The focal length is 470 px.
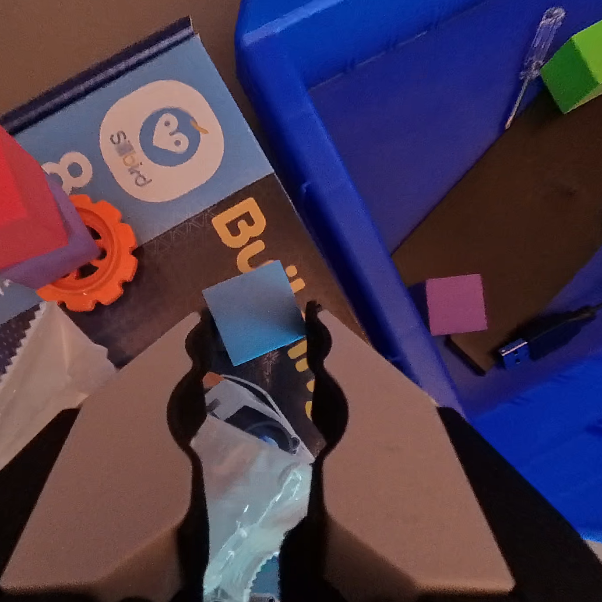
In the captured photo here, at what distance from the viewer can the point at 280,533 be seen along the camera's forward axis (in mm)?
143

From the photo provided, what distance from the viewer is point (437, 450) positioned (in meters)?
0.084

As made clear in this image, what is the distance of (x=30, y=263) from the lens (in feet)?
0.429

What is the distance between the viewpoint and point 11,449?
0.434ft

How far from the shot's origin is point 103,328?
16.7 centimetres

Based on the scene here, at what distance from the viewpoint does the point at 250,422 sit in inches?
6.67

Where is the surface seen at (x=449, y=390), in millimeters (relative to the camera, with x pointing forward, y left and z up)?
(187, -57, -37)

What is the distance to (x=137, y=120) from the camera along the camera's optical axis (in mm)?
180

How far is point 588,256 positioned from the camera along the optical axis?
25.1 cm

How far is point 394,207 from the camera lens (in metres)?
0.245
